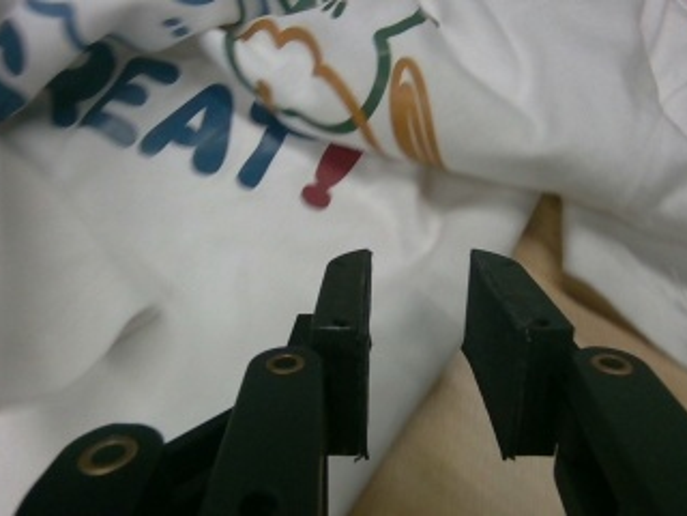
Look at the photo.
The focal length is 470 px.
Question: How far away from the viewer does the shirt at pixel column 86, row 269 sit? Answer in meters. Tell me briefly.
Answer: 0.147 m from the camera.

Question: Tell me the distance from the viewpoint to the point at column 417, row 33. Answer in meters. Tell me briefly.
Answer: Looks like 0.147 m.

Question: whether the point at column 314, row 299 is farther from the viewer than the point at column 514, row 375
Answer: Yep

Question: What's the camera depth reading for the point at column 342, row 222? Answer in meters. Tell me briefly.
Answer: Looks like 0.154 m.

